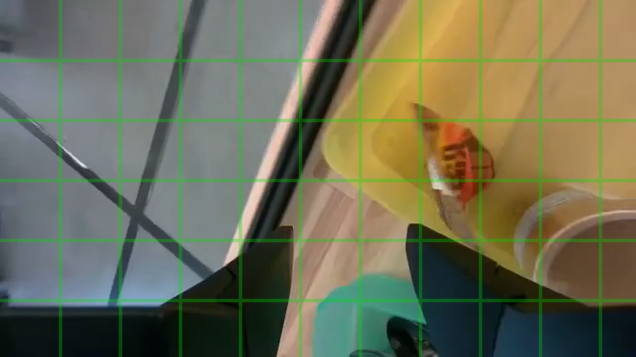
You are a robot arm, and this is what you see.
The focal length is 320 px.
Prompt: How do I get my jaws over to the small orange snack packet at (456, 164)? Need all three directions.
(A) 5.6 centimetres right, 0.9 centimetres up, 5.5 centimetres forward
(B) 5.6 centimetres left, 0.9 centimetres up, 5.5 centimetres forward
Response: A

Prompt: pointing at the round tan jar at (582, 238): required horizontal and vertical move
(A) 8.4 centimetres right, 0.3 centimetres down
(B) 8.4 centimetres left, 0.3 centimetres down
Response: A

